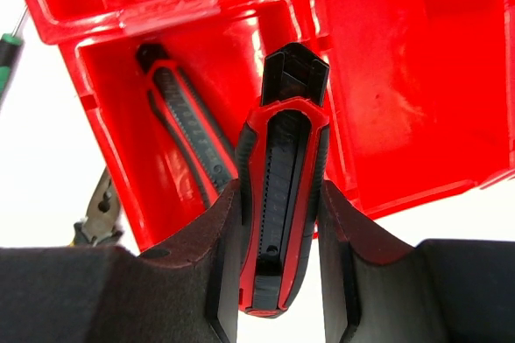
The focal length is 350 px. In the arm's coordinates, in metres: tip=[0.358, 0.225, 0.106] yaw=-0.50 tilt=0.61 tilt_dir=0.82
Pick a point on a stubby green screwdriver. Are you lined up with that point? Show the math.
Stubby green screwdriver: pixel (10, 41)
Where the gripper would land if lowered vertically: (280, 189)
Offset right in the image ≈ -0.154 m
Offset up in the image ≈ 0.064 m
Image right, in the arm's axes = (cos(yaw), sin(yaw)) = (cos(-0.50), sin(-0.50)) = (0.878, -0.479)
Image up, in the arm's axes = (-sin(yaw), cos(yaw)) = (0.479, 0.878)
Move = offset right × image right + offset up × image up = -0.154 × (0.878, -0.479) + 0.064 × (0.479, 0.878) = (-0.105, 0.130) m
Target = tip + move = (0.358, 0.225) + (-0.105, 0.130) = (0.253, 0.355) m
Distance to move = √((-0.105)² + 0.130²) = 0.167 m
Lined up (within 0.02 m)? 0.167 ≥ 0.02, so no
